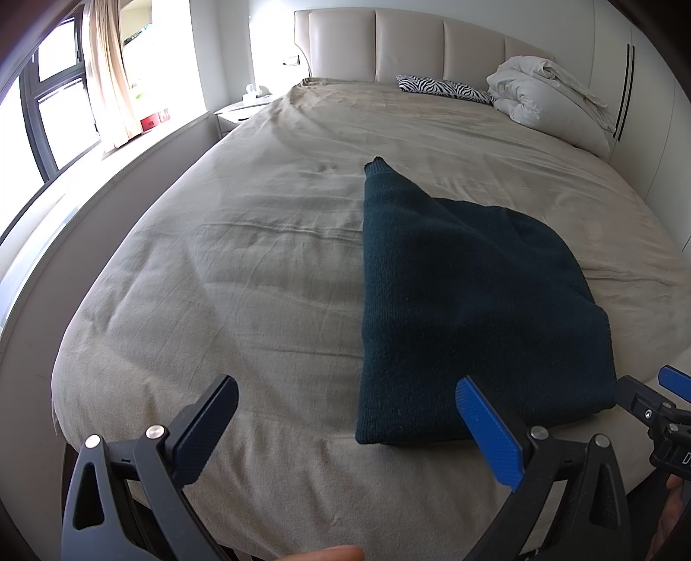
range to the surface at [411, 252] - 7.9 in.
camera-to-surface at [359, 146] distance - 18.0 in.
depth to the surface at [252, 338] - 7.9 in.
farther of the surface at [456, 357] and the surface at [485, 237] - The surface at [485, 237].
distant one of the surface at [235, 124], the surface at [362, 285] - The surface at [235, 124].
